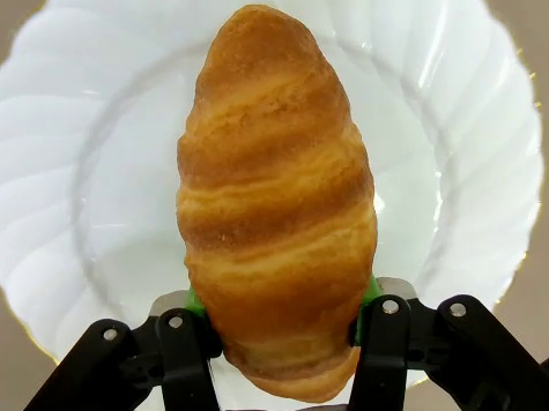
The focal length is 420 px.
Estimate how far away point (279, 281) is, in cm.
10.0
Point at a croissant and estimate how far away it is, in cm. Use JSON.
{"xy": [277, 219], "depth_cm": 9.9}
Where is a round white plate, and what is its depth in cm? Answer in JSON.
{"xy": [82, 122], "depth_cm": 12.9}
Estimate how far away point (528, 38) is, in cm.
13.8
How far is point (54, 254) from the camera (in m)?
0.144
